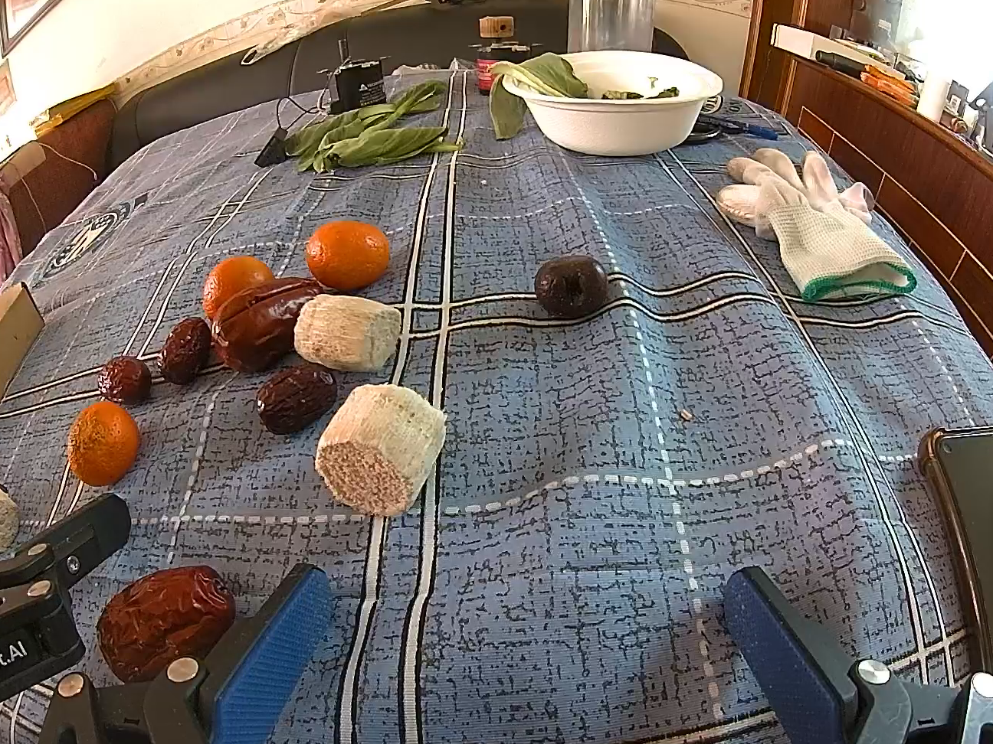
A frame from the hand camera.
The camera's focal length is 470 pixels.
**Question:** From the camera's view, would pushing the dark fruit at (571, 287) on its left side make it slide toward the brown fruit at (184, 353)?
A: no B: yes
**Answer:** A

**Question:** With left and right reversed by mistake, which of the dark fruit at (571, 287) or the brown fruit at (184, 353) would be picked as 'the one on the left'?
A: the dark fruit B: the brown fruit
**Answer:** A

